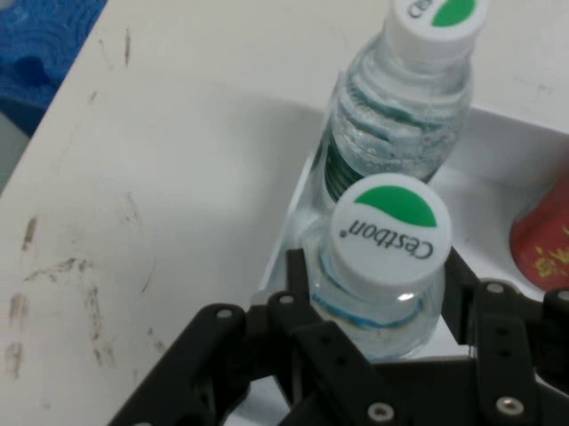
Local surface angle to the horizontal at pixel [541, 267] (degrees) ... 89°
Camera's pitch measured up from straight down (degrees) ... 18°
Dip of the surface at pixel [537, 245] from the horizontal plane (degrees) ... 89°
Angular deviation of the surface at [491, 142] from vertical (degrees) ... 0°
